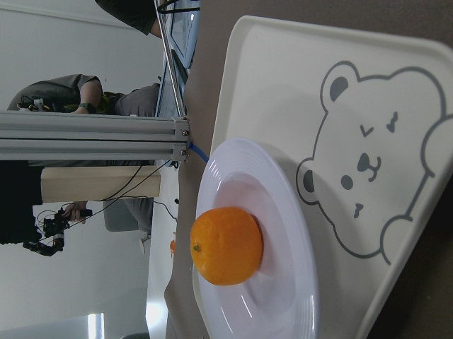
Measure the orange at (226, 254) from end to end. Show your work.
Actual span ≈ 7.1 cm
Edges: (226, 207), (226, 284)
Apparent span = 284 − 207 = 77 px
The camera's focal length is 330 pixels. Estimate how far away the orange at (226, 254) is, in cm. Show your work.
Distance from the camera = focal length × actual span / apparent span = 330 × 7.1 / 77 = 30.4 cm
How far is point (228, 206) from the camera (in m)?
0.324
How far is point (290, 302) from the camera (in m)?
0.270
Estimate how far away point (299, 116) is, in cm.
25.6
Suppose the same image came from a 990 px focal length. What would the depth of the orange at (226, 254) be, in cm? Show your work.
Distance from the camera = focal length × actual span / apparent span = 990 × 7.1 / 77 = 91.3 cm
